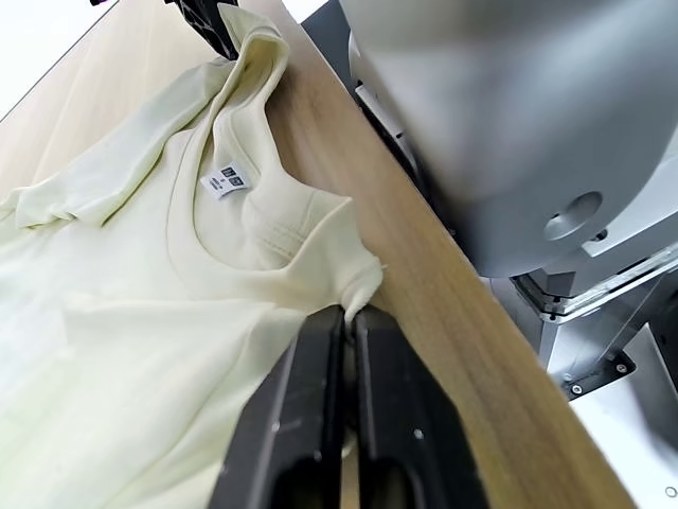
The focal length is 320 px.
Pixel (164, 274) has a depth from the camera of 0.15m.
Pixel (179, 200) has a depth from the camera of 0.17m.
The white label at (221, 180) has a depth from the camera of 0.16m.
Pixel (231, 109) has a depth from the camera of 0.18m.
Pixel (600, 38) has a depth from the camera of 0.08m.
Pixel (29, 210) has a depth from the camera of 0.23m.
